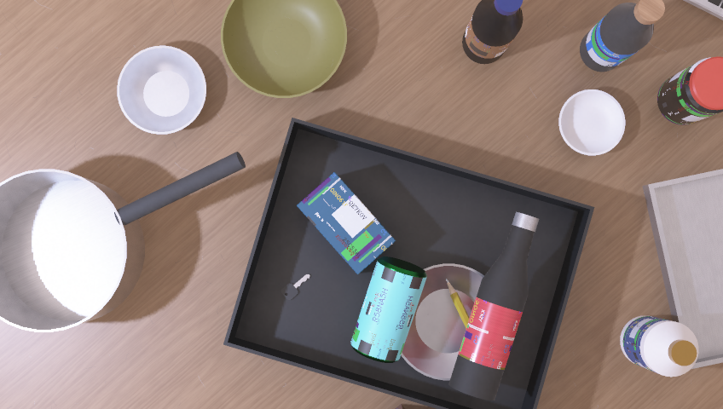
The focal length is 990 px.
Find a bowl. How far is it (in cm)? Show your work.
Pixel: (161, 89)
Opposite edges: (117, 90), (205, 90)
Apparent size = 205 − 117 = 88 px
Actual size ≈ 11.6 cm
Distance = focal length × actual size ÷ apparent size = 990 × 11.6 ÷ 88 = 130.5 cm
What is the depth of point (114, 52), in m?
1.341
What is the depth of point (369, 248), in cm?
125.1
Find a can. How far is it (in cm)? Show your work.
Pixel: (388, 309)
Opposite edges: (371, 359), (404, 260)
Apparent size = √((404 − 371)² + (359 − 260)²) = 104 px
Actual size ≈ 13.0 cm
Distance = focal length × actual size ÷ apparent size = 990 × 13.0 ÷ 104 = 123.8 cm
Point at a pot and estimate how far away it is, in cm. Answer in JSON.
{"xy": [77, 244], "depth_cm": 132.4}
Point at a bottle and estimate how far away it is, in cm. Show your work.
Pixel: (620, 34)
Opposite edges: (607, 14), (639, 49)
Apparent size = √((639 − 607)² + (49 − 14)²) = 47 px
Actual size ≈ 5.6 cm
Distance = focal length × actual size ÷ apparent size = 990 × 5.6 ÷ 47 = 118.0 cm
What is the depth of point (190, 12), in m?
1.343
